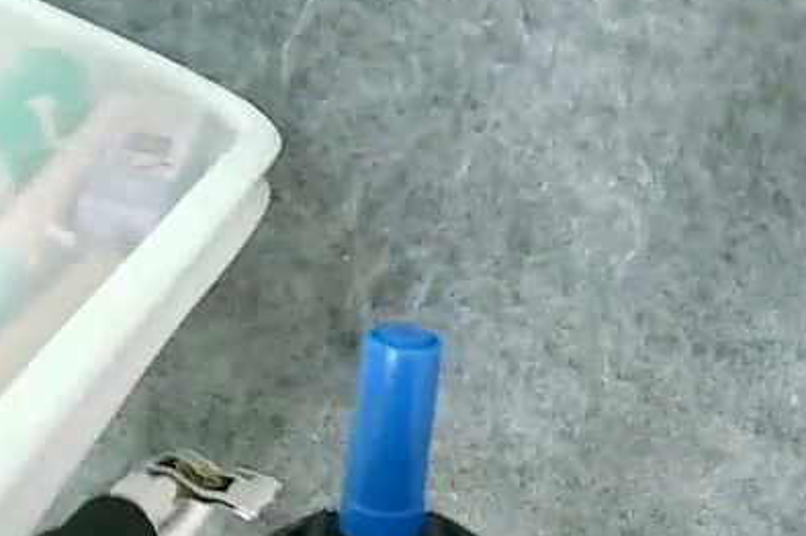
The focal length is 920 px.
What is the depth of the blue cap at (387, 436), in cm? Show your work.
True size: about 1.1 cm
Opposite edges: (351, 433), (430, 440)
Size in pixels = sqrt((430 - 351)^2 + (440 - 433)^2) = 79 px
Depth = focal length * true size / size in pixels = 920 * 1.1 / 79 = 12.8 cm
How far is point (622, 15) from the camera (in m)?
0.249
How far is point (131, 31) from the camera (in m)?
0.254
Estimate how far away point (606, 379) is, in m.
0.261
